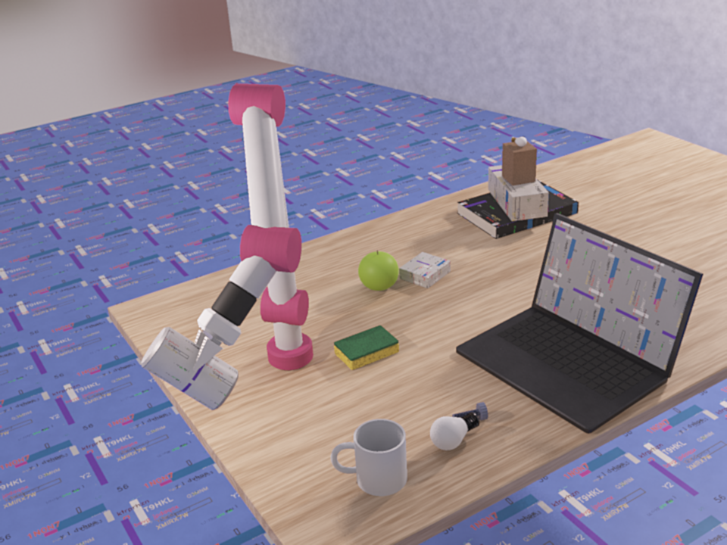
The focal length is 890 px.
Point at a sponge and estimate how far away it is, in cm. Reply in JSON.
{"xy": [366, 347], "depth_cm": 161.6}
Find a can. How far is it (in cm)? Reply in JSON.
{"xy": [179, 372], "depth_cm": 120.4}
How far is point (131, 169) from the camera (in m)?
4.843
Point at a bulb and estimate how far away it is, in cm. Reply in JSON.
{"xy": [452, 430], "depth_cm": 137.5}
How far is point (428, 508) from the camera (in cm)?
129.7
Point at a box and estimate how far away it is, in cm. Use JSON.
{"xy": [518, 196], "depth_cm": 198.2}
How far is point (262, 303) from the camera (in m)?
1.564
